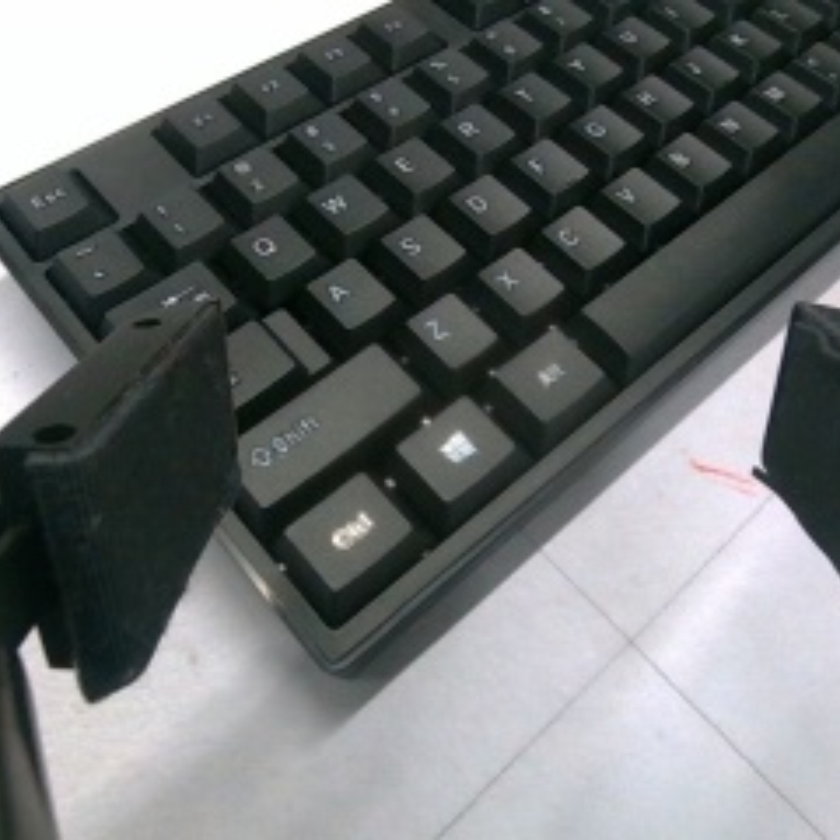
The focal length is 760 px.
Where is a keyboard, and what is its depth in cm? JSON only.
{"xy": [484, 204], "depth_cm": 16.3}
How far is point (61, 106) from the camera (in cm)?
20.1
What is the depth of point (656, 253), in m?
0.161
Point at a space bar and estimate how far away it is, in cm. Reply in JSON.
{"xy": [649, 309], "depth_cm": 15.3}
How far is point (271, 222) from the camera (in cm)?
15.7
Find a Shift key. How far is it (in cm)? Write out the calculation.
Location: (306, 446)
Endpoints: (293, 399), (345, 473)
Apparent size = √((345 - 293)² + (473 - 399)²) = 90 px
True size ≈ 1.7 cm
Depth = focal length · true size / apparent size = 760 · 1.7 / 90 = 14.4 cm
